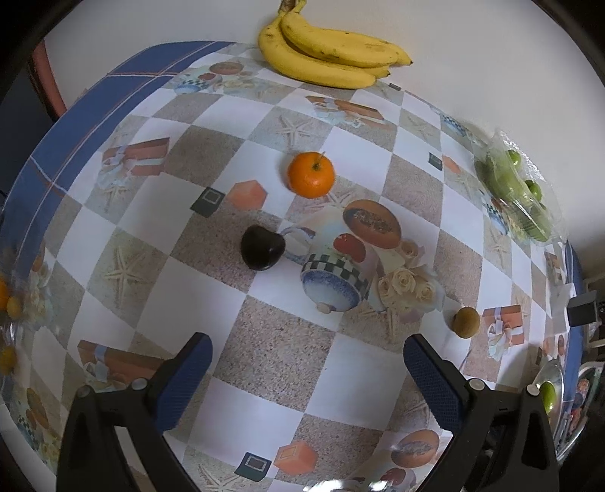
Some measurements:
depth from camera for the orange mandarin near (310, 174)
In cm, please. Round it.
~16 cm.

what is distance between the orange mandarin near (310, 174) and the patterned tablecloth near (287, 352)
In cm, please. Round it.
~12 cm.

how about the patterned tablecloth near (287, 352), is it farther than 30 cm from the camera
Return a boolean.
False

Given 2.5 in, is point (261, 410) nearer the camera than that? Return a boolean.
False

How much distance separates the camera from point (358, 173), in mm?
~196 mm.

